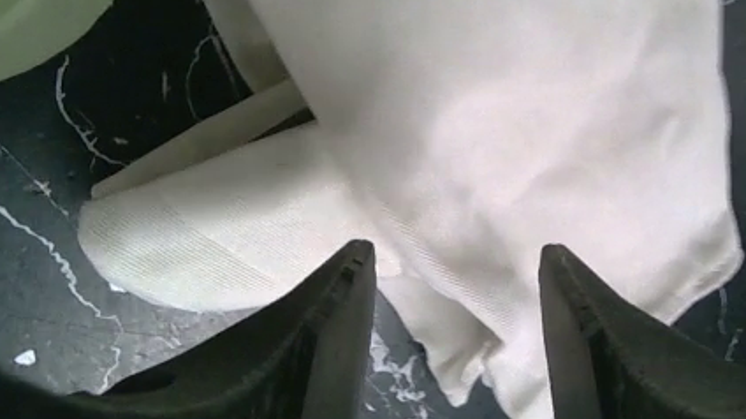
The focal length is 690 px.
Q1. Find the left/right offset of the fabric at (495, 39) relative to the tips of the gripper. (Unit: centimetres)
A1. 0.9 cm right

Q2. how much further does the gripper need to advance to be level with the fabric at (495, 39)
(Unit: centimetres)
A2. 5.2 cm

